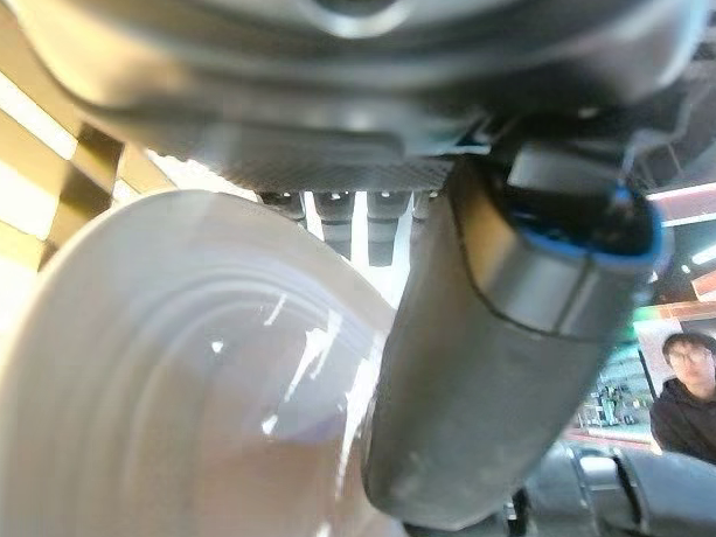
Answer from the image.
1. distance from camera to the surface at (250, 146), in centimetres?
6.9 centimetres.
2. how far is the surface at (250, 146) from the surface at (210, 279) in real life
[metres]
0.057 metres.
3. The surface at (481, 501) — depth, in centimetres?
7.6 centimetres.
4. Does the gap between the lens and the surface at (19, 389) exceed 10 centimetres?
No.
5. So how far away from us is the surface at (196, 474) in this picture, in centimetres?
11.6 centimetres.
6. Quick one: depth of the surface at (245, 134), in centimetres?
6.6 centimetres.
